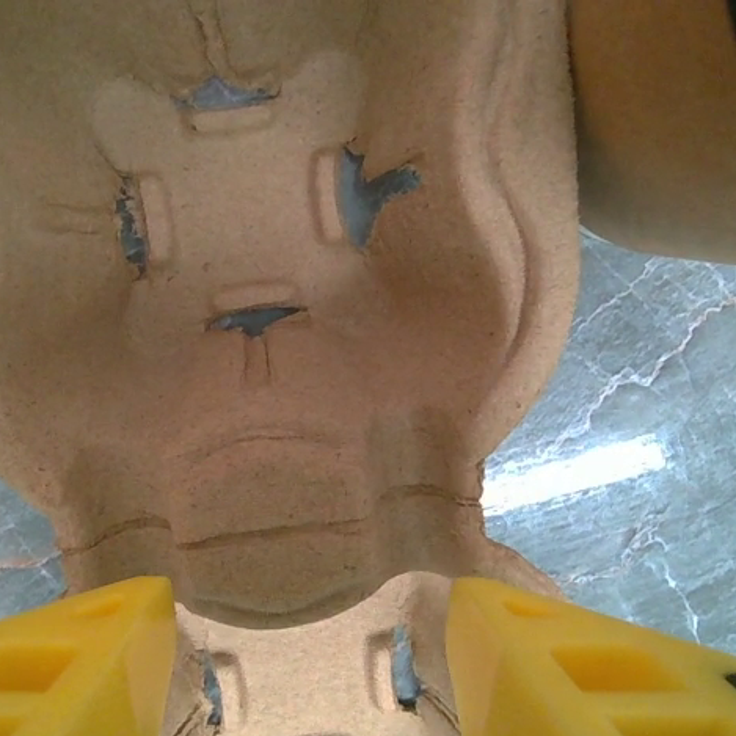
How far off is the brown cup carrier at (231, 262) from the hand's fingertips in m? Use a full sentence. Measured at the fingertips, my distance to the brown cup carrier is 0.074 m.
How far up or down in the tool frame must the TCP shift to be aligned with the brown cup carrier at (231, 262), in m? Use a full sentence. The up/down offset of the brown cup carrier at (231, 262) from the tool axis, in gripper coordinates, is 0.036 m up.
